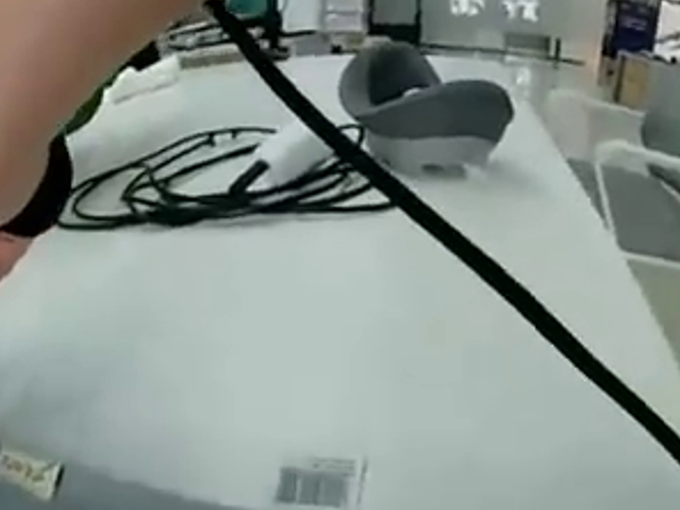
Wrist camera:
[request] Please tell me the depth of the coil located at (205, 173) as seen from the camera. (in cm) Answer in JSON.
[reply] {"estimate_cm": 43.5}
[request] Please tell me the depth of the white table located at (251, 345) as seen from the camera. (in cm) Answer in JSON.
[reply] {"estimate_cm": 21.0}
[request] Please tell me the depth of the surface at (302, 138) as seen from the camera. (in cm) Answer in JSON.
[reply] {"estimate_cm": 37.3}
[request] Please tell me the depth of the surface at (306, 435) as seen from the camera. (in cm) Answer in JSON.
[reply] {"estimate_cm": 16.3}
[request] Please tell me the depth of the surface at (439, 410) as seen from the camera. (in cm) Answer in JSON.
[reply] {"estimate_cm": 16.8}
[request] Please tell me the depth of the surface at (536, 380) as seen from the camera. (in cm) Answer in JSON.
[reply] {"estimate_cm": 17.7}
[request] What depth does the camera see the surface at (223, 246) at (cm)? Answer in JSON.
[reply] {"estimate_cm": 29.8}
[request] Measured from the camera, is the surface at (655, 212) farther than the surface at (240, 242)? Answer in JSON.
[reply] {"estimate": true}
